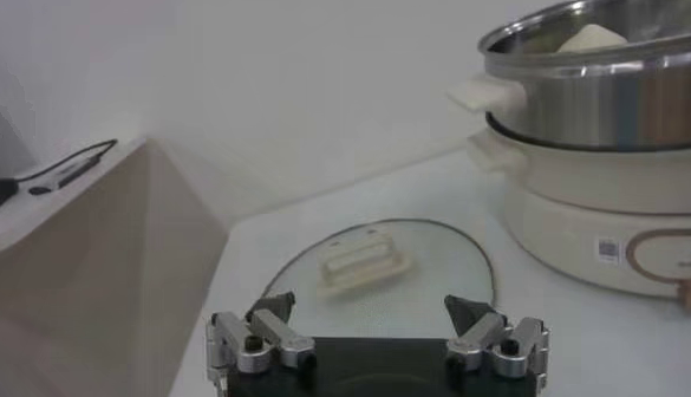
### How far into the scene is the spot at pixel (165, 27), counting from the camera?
around 59.1 cm

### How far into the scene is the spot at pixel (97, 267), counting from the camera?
around 76.8 cm

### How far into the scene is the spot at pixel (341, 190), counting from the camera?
around 70.4 cm

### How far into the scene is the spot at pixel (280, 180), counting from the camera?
around 71.0 cm

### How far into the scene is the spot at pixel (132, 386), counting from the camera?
around 92.1 cm

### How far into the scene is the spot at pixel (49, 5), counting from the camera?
around 57.1 cm

